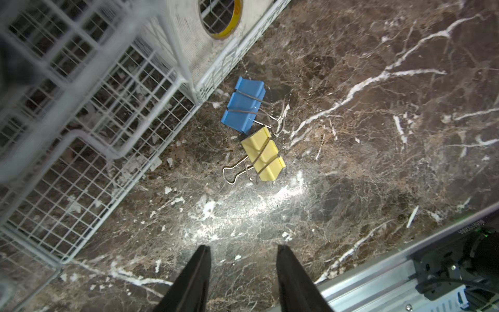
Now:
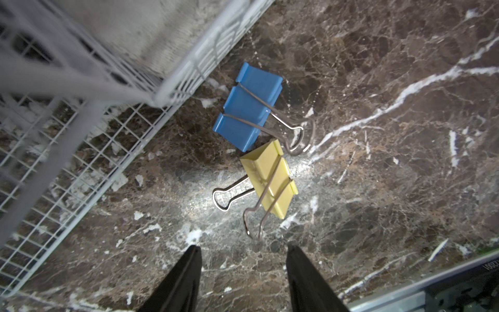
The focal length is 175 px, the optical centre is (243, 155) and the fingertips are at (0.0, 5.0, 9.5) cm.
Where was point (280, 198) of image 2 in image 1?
[270, 165]
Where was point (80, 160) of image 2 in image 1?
[131, 147]
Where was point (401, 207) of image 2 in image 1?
[371, 178]
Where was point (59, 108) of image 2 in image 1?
[121, 112]
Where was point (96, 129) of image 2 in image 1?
[144, 125]
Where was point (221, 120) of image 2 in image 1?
[226, 114]
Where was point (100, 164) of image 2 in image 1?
[143, 151]
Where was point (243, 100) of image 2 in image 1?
[240, 100]
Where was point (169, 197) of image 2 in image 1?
[190, 174]
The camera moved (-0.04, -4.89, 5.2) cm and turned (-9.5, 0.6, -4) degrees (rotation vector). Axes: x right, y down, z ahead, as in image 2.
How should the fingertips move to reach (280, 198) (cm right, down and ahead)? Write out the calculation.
In image 1: (270, 165)
Lens distortion: small
Without the rotation = (270, 165) rotated by (9.5, -0.6, 4) degrees = (268, 138)
Shift in y = 138 - 198 = -60 px
Pixels from centre = 138 - 155 = -17 px
Depth = (focal length * move down - pixels from centre * move ahead) / shift = (175 * (-4.89) - (-17) * 5.2) / (-60) = (-855.75 - (-88.4)) / (-60) = -767.35 / (-60) = 12.8 cm
Right of the camera = (x - centre x) * depth / focal length = (280 - 243) * 12.8 / 175 = 2.7 cm
Down from the camera = (y - centre y) * depth / focal length = (198 - 155) * 12.8 / 175 = 3.1 cm
Offset = (right, down, depth) - fingertips = (2.7, 3.1, 12.8) - (0.0, 5.0, 9.5) = (2.7, -1.9, 3.3) cm
Between the fingers? no
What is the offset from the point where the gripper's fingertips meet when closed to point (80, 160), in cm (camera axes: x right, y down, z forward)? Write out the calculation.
In image 1: (131, 147)
Lens distortion: small
Without the rotation = (131, 147) rotated by (9.5, -0.6, 4) degrees = (127, 109)
Shift in y = 109 - 160 = -51 px
Pixels from centre = 109 - 155 = -46 px
Depth = (focal length * move down - pixels from centre * move ahead) / shift = (175 * (-4.89) - (-46) * 5.2) / (-51) = (-855.75 - (-239.2)) / (-51) = -616.55 / (-51) = 12.1 cm
Right of the camera = (x - centre x) * depth / focal length = (80 - 243) * 12.1 / 175 = -11.3 cm
Down from the camera = (y - centre y) * depth / focal length = (160 - 155) * 12.1 / 175 = 0.3 cm
Offset = (right, down, depth) - fingertips = (-11.3, 0.3, 12.1) - (0.0, 5.0, 9.5) = (-11.3, -4.7, 2.6) cm
Between the fingers? no
